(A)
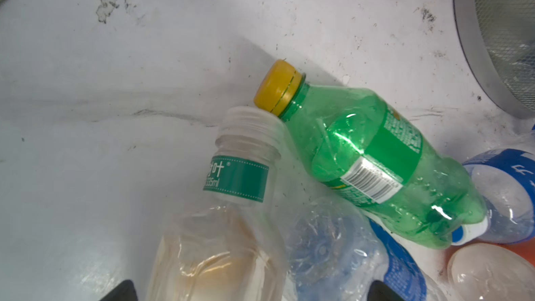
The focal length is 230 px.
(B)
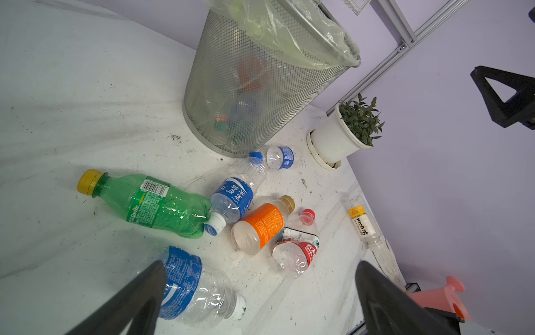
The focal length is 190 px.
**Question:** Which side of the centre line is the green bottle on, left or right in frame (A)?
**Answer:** right

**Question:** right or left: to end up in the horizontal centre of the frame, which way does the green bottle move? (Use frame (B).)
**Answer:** right

